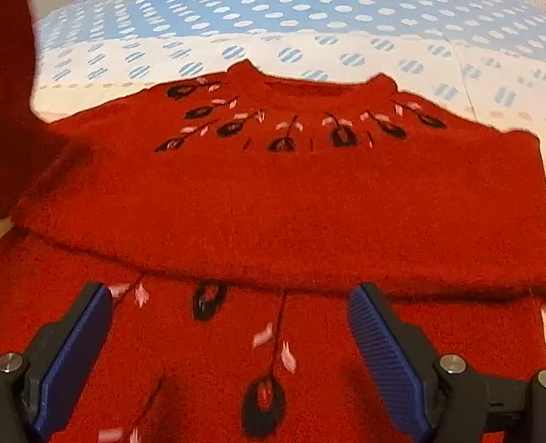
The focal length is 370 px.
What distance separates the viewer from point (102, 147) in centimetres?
29.8

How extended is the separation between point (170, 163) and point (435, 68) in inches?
12.24

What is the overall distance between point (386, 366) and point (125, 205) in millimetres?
209

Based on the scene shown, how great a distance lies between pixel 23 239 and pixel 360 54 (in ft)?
1.306

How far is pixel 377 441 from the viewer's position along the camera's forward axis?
0.135 meters

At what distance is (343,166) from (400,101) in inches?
4.62

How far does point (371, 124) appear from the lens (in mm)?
289

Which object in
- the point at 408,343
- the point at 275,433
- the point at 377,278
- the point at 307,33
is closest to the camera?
the point at 408,343

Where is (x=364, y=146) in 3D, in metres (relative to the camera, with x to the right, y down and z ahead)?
(0.069, -0.054, 0.268)

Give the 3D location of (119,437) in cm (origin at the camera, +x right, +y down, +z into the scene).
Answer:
(-6.6, 10.1, 13.9)

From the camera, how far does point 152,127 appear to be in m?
0.317

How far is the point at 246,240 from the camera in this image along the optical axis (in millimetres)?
215

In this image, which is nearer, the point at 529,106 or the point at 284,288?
the point at 284,288

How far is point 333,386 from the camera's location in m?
0.156

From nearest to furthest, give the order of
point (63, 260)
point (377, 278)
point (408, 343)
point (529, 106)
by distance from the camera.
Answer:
point (408, 343) < point (377, 278) < point (63, 260) < point (529, 106)

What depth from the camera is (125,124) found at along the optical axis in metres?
0.323

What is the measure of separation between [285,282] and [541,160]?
8.69 inches

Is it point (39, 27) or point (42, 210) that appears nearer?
point (42, 210)

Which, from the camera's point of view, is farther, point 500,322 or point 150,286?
point 150,286

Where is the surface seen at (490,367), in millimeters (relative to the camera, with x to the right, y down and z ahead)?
(107, 72, 147)

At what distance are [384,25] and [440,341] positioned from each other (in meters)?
0.478

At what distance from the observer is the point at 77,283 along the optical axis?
7.85 inches

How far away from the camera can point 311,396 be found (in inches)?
6.03
